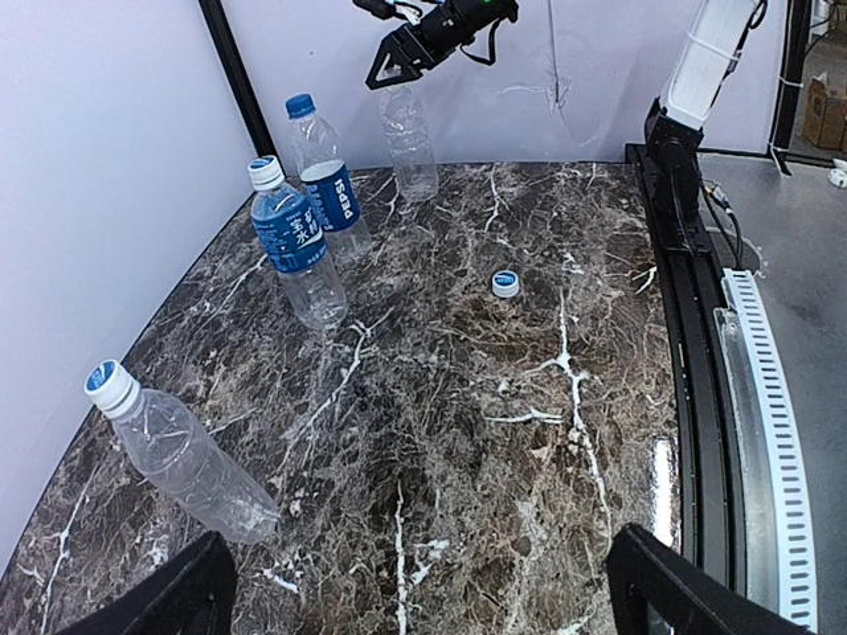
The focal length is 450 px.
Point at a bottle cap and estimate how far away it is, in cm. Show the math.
Position in the image: (266, 171)
Opposite edges: (250, 178), (281, 168)
Size in pixels = sqrt((281 - 250)^2 + (178 - 168)^2) = 33 px
Actual size ≈ 3.0 cm
Distance from the camera = focal length * actual size / size in pixels = 450 * 3.0 / 33 = 40.9 cm
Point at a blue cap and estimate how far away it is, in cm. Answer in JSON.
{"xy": [301, 105], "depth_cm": 44.7}
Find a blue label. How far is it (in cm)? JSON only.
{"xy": [334, 201], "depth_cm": 52.6}
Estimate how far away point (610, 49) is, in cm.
60.0
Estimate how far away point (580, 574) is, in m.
0.29
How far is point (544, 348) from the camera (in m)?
0.45
